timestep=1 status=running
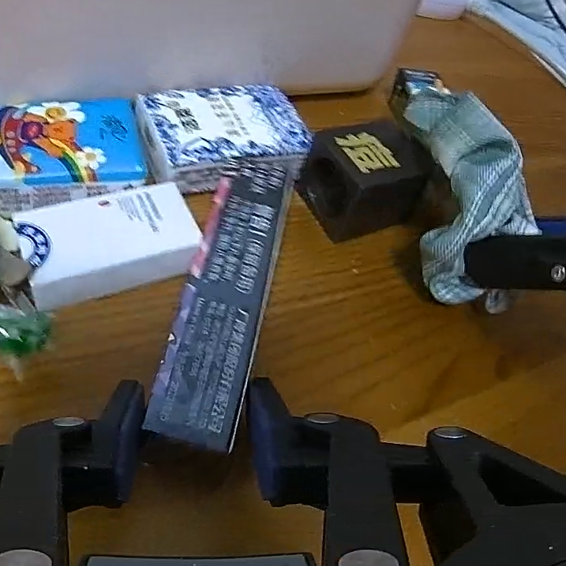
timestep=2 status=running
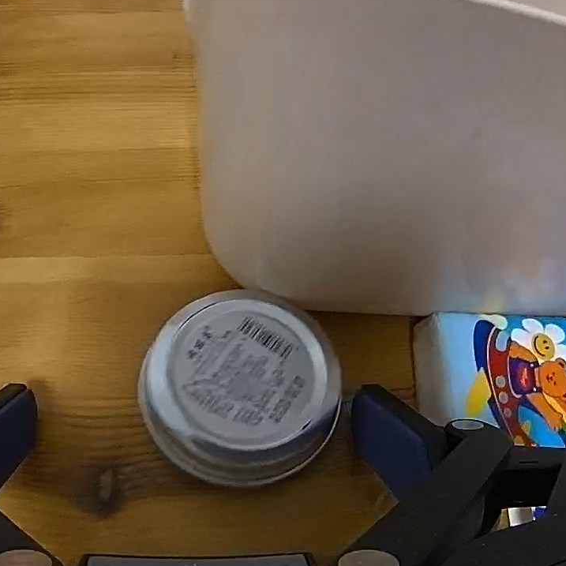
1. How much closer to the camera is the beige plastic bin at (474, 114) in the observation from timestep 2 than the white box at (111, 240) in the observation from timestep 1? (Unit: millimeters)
96 mm
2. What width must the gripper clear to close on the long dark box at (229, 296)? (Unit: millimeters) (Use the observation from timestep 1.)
about 24 mm
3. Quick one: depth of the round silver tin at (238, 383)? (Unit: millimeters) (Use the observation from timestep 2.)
about 142 mm
